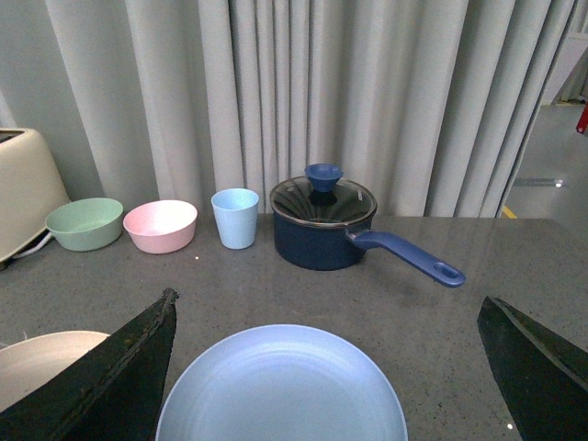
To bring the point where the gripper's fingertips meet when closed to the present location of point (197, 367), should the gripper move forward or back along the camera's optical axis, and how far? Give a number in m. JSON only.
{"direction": "forward", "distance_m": 0.283}

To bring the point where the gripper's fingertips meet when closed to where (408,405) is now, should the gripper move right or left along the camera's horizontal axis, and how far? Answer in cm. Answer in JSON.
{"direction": "right", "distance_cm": 11.0}

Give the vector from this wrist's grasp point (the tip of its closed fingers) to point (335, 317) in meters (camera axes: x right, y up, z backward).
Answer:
(0.047, -0.101, -0.386)

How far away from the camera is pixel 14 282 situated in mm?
539

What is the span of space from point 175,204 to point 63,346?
1.035 feet

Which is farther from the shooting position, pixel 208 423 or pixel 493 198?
pixel 493 198

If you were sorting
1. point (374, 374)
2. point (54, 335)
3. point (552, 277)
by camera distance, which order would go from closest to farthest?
point (374, 374) < point (54, 335) < point (552, 277)

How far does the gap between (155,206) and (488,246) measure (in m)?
0.603

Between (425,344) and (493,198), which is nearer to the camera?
(425,344)

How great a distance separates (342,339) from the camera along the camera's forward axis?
0.416 m

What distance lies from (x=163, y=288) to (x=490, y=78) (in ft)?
1.993

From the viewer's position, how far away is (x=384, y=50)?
1.904 ft

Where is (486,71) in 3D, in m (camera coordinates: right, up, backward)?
(0.306, 0.245, -0.578)

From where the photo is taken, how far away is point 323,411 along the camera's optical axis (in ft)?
1.196

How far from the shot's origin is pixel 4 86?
1.956ft

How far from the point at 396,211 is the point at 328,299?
1.037ft

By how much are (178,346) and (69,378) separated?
0.403 metres

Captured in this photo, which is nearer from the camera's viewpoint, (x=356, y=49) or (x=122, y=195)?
(x=356, y=49)

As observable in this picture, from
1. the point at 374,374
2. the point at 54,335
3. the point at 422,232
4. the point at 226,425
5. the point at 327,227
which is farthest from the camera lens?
the point at 422,232

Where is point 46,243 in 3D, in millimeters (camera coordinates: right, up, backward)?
(-424, -31, -620)

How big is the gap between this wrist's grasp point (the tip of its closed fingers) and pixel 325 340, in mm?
340

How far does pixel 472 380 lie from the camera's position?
0.405 meters

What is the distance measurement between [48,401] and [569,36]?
0.757m

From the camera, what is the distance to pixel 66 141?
0.666 metres

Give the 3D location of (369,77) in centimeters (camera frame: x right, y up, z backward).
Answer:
(12.4, 24.3, -60.2)

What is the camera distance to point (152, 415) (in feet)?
0.285

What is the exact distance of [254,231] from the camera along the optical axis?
2.049 ft
